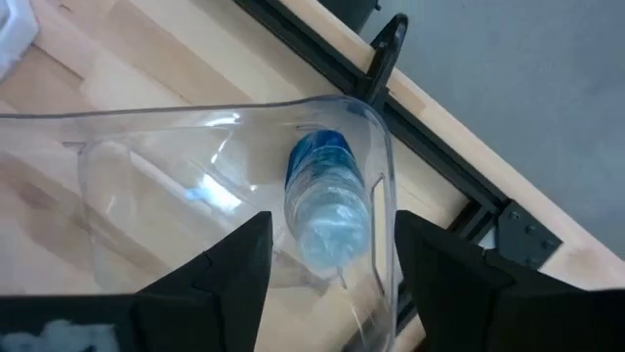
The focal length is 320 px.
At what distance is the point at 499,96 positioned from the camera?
3.704 feet

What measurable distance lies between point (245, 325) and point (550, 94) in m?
1.413

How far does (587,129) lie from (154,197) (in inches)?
57.44

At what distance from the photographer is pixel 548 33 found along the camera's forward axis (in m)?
1.108

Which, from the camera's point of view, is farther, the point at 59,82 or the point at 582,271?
the point at 582,271

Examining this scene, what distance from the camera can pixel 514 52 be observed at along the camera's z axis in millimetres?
1112

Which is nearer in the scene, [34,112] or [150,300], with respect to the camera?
[150,300]

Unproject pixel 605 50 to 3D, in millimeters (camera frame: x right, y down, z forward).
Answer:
(1050, -434, 1121)

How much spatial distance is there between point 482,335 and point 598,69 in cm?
151.1

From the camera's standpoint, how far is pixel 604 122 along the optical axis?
1153 millimetres

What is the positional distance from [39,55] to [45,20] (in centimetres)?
2.9

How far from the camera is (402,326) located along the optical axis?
0.964 ft

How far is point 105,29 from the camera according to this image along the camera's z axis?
0.260m

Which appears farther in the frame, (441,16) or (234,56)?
(441,16)

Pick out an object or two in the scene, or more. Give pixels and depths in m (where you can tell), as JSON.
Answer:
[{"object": "clear bin", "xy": [195, 127]}, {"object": "blue bottle", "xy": [327, 199], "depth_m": 0.114}]

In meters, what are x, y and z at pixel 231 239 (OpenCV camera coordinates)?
(-0.020, 0.017, 0.082)

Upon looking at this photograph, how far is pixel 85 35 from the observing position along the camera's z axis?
26.0 cm

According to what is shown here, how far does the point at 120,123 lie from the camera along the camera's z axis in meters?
0.270
